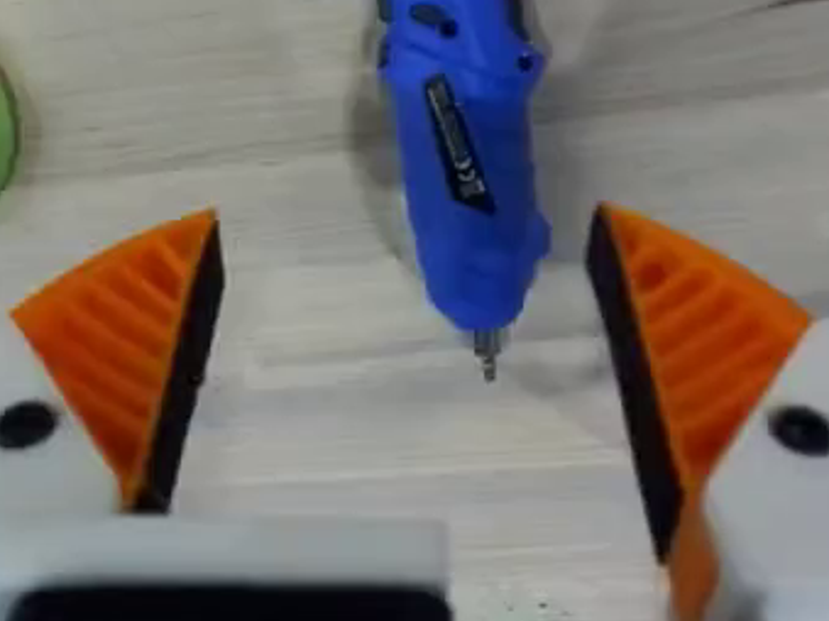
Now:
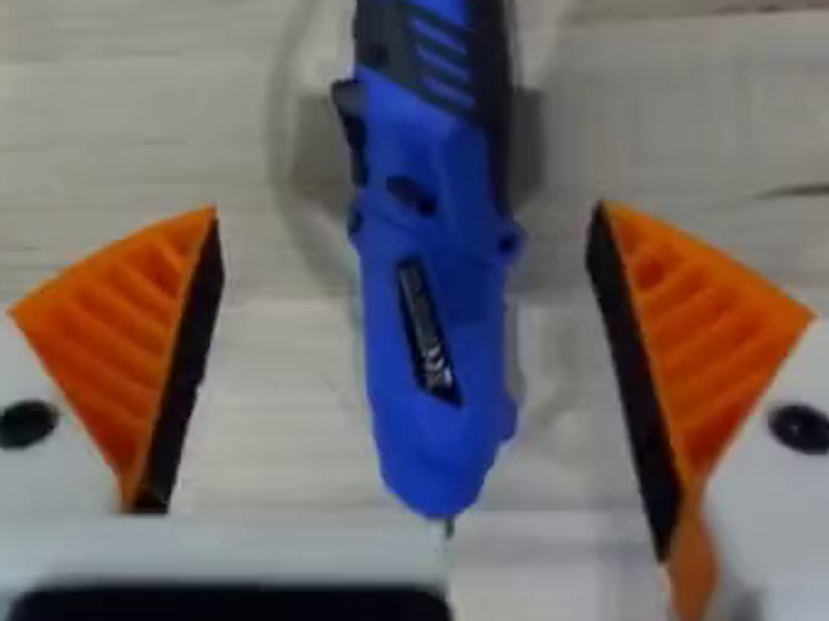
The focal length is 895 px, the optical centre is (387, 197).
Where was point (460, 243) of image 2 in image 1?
[482, 60]
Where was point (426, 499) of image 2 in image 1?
[467, 314]
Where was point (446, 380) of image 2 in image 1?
[479, 189]
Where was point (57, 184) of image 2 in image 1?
[115, 64]
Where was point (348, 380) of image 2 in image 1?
[392, 225]
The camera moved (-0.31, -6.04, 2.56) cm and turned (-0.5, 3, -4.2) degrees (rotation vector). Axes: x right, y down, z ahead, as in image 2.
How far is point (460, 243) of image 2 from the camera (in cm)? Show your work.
Same point in image 1: (482, 60)
Lens distortion: small
Corrected for the turn = (482, 60) rotated by (0.5, -3, 4.2) degrees = (445, 58)
Parallax in y = 58 - 243 = -185 px
Pixels from centre = 58 - 197 = -139 px
Depth = (focal length * move down - pixels from centre * move ahead) / parallax = (895 * (-6.04) - (-139) * 2.56) / (-185) = (-5405.8 - (-355.84)) / (-185) = -5049.96 / (-185) = 27.3 cm
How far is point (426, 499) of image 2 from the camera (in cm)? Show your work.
Same point in image 1: (467, 314)
Lens distortion: small
Corrected for the turn = (467, 314) rotated by (0.5, -3, 4.2) degrees = (411, 310)
Parallax in y = 310 - 499 = -189 px
Pixels from centre = 310 - 197 = 113 px
Depth = (focal length * move down - pixels from centre * move ahead) / parallax = (895 * (-6.04) - 113 * 2.56) / (-189) = (-5405.8 - 289.28) / (-189) = -5695.08 / (-189) = 30.1 cm
